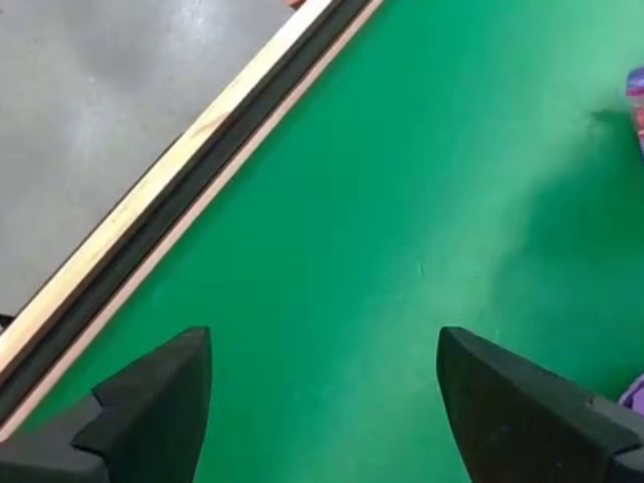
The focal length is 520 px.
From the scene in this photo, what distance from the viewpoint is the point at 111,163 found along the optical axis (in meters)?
1.316

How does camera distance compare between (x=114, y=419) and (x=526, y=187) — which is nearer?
(x=114, y=419)

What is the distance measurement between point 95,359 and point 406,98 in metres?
0.317

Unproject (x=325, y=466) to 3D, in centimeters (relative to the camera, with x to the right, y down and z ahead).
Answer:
(0.2, 15.4, 34.9)

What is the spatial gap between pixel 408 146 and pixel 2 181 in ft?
4.076

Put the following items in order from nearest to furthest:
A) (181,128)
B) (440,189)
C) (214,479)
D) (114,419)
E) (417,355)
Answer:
1. (114,419)
2. (214,479)
3. (417,355)
4. (440,189)
5. (181,128)

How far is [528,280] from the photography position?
1.311ft

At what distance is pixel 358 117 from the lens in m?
0.428

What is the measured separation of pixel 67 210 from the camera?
1.274 metres

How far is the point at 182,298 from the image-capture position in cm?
37.3

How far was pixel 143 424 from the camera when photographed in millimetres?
65

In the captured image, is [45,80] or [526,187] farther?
[45,80]

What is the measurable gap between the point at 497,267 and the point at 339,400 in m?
0.156

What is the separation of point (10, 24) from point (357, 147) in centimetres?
144.2

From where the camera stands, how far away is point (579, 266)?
0.407m

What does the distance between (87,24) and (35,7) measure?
163mm

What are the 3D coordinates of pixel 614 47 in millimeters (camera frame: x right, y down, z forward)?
(250, -166, 467)

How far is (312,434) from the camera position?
0.354 meters

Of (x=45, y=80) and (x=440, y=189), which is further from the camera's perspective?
(x=45, y=80)

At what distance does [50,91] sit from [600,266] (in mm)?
1408

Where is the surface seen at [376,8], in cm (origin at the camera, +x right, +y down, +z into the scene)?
(4.6, -20.1, 46.0)

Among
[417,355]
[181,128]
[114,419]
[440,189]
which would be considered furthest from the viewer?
[181,128]

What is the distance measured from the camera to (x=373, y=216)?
1.326 feet
